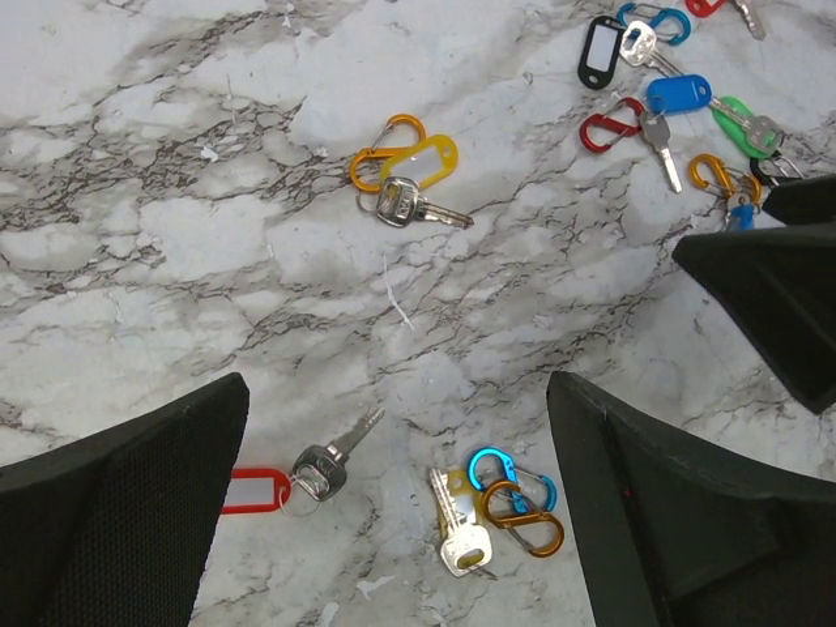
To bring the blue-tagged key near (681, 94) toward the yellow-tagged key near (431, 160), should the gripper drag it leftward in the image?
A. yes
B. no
A
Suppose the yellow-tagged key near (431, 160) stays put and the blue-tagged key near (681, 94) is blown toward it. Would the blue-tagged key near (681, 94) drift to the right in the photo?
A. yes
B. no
B
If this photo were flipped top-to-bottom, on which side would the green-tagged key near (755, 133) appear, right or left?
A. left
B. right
B
